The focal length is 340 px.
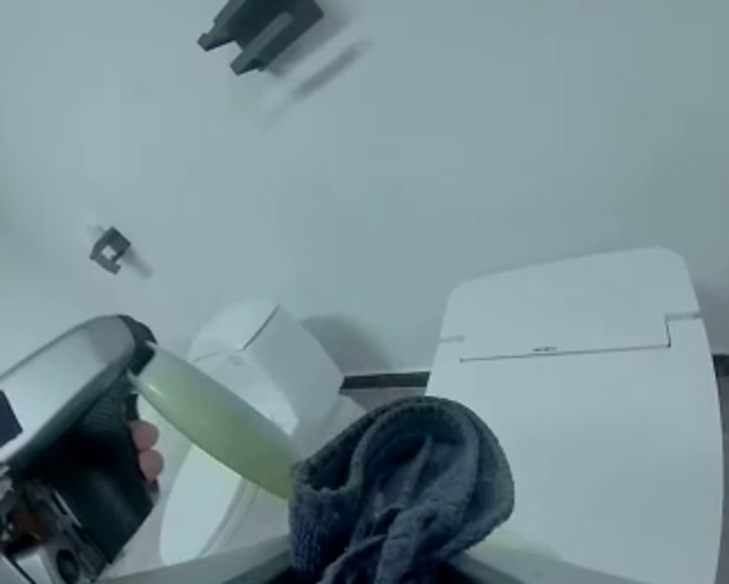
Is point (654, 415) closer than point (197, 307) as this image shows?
Yes

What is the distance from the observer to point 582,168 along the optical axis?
524mm

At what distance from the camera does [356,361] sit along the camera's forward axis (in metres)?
1.275

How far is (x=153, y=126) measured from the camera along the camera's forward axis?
2.577 feet

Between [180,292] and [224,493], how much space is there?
3.179 feet

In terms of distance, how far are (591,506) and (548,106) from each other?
1.855 feet

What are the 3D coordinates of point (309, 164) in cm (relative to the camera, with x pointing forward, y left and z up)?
(73.8, 11.8, 28.2)

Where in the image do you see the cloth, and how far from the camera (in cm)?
(399, 493), 7.9 cm

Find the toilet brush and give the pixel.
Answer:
(209, 417)

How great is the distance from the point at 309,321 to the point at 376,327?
10.27 inches

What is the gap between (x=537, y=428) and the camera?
1.232 feet

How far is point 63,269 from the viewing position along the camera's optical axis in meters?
1.729

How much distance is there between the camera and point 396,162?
664 mm

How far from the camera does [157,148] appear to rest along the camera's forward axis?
83.8 cm

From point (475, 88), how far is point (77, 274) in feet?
7.324

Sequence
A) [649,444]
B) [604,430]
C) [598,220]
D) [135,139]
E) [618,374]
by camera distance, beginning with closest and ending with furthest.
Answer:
[649,444] → [604,430] → [618,374] → [598,220] → [135,139]

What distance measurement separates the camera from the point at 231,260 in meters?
1.092

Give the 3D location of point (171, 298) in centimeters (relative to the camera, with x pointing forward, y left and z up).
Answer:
(145.7, 89.7, -0.4)

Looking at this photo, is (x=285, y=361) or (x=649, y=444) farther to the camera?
(x=285, y=361)
